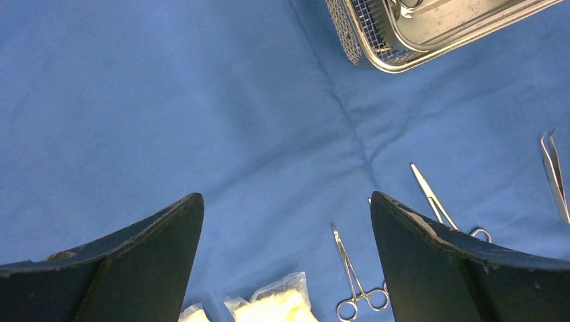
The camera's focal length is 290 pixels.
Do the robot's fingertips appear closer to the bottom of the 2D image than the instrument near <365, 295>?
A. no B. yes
A.
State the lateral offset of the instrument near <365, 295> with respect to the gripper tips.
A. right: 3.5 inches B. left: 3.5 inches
A.
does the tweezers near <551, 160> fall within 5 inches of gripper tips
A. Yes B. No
B.
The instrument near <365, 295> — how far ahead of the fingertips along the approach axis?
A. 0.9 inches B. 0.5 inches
B.
